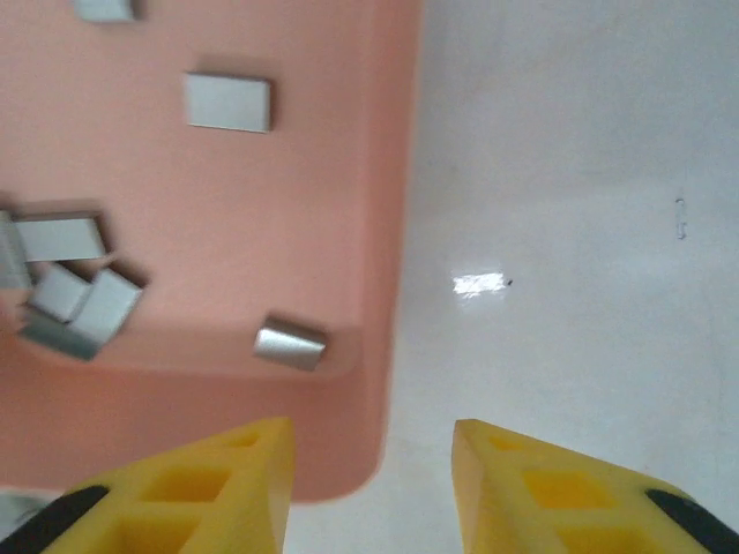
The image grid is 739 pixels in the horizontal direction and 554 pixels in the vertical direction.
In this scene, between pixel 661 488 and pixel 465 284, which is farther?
pixel 465 284

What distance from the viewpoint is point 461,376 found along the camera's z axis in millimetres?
154

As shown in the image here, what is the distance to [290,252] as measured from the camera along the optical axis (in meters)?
0.13

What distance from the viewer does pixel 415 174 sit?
0.12 meters

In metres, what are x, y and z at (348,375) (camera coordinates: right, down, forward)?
(-0.006, 0.033, 0.151)

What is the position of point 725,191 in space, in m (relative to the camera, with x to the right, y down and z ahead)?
(0.097, -0.023, 0.122)

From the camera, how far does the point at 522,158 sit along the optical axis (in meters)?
0.12

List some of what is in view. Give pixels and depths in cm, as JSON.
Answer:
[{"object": "staples", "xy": [226, 102], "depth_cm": 11.0}, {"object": "bare table", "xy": [576, 173], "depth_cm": 12.1}, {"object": "pink tray", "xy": [386, 231], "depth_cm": 12.8}]

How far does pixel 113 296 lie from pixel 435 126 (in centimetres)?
10.5

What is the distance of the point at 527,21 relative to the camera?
0.10 metres

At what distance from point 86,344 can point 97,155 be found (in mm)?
62

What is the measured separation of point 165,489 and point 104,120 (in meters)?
0.10

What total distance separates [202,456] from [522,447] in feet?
0.17

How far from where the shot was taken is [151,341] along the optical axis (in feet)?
0.49

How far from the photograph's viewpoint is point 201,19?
105 mm

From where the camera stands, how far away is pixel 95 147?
0.395 ft

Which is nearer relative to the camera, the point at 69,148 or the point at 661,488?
the point at 661,488

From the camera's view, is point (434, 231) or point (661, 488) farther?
point (434, 231)
